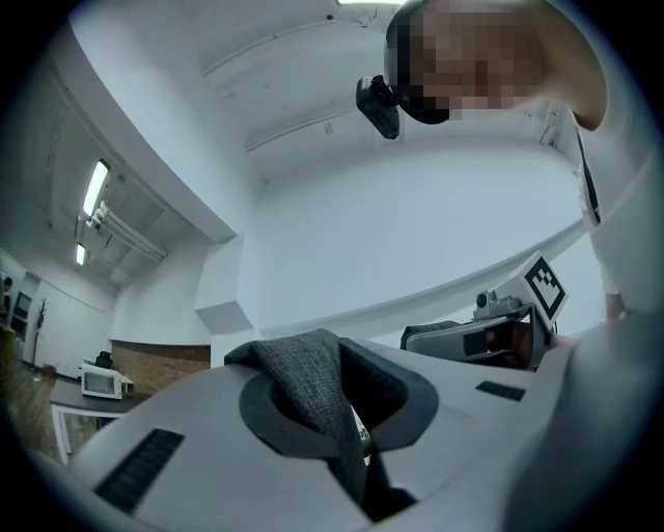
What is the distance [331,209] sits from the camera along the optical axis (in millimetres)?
1213

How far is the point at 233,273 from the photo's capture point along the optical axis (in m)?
0.902

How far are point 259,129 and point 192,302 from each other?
201.4 cm

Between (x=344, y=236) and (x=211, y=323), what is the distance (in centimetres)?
110.7

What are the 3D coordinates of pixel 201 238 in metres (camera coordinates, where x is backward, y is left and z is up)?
(-1.725, 1.742, 0.335)

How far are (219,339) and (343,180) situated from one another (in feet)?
5.409

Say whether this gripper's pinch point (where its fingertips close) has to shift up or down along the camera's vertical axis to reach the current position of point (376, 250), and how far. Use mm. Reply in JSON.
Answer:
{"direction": "up", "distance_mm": 131}

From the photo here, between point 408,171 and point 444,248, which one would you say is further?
point 408,171

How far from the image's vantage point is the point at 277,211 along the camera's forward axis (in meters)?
1.398

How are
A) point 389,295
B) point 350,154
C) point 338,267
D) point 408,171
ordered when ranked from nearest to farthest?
point 389,295, point 338,267, point 408,171, point 350,154

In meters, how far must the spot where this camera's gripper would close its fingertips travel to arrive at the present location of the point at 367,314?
0.866

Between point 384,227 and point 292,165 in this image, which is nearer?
point 384,227

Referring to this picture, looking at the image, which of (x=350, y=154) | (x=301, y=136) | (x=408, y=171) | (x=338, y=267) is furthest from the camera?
(x=350, y=154)

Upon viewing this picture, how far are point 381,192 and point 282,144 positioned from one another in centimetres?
122.8

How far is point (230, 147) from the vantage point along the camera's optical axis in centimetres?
114.9

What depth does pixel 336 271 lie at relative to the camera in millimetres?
940

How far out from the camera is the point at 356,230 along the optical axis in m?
1.051

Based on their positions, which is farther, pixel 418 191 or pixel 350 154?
pixel 350 154

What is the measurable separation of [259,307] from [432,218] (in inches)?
50.52

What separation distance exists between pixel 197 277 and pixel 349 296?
161.5 centimetres

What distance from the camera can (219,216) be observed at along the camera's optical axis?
942 mm

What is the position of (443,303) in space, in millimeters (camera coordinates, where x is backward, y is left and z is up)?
(-813, -657, -240)

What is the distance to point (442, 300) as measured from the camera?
0.823 m

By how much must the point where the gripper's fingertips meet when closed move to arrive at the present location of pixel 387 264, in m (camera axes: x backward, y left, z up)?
(-0.765, -0.303, 0.049)

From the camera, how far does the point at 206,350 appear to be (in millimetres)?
1107

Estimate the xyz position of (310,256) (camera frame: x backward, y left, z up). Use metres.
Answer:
(-1.046, 0.151, 0.051)

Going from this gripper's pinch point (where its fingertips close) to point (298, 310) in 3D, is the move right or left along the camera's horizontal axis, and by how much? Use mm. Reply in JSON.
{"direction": "left", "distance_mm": 211}
